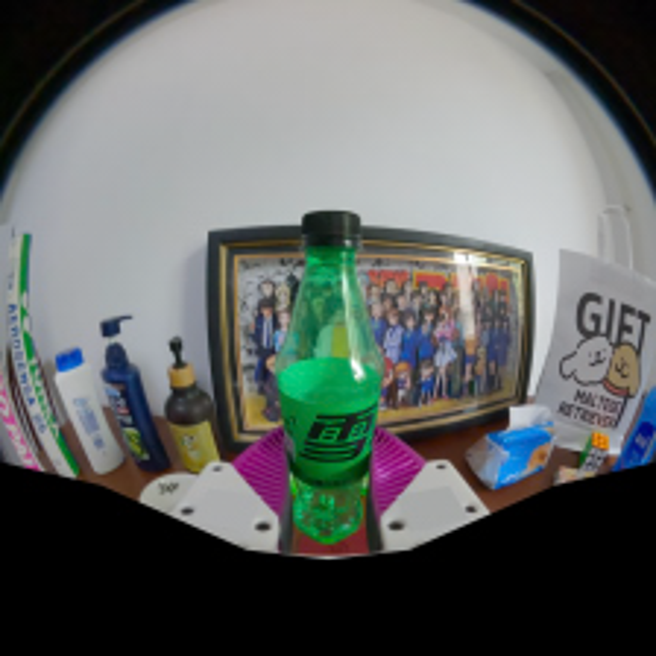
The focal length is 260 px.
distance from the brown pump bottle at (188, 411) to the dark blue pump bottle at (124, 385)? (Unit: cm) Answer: 9.9 cm
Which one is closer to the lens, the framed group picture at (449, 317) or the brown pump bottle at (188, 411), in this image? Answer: the brown pump bottle
